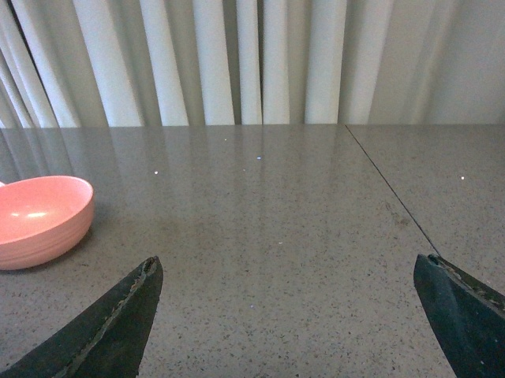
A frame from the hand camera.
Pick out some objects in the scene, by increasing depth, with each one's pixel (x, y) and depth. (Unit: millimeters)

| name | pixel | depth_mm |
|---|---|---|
| pink bowl | [42, 219] | 385 |
| white curtain | [64, 63] | 679 |

